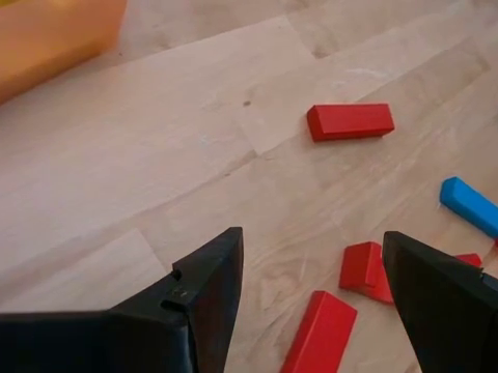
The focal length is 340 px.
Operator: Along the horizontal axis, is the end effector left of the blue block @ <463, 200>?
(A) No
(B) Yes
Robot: (B) Yes
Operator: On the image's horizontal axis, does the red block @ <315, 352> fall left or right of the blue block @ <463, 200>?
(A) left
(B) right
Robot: (A) left
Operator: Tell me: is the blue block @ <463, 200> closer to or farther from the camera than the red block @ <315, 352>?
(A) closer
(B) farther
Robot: (B) farther
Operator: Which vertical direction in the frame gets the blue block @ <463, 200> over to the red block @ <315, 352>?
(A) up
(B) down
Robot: (B) down
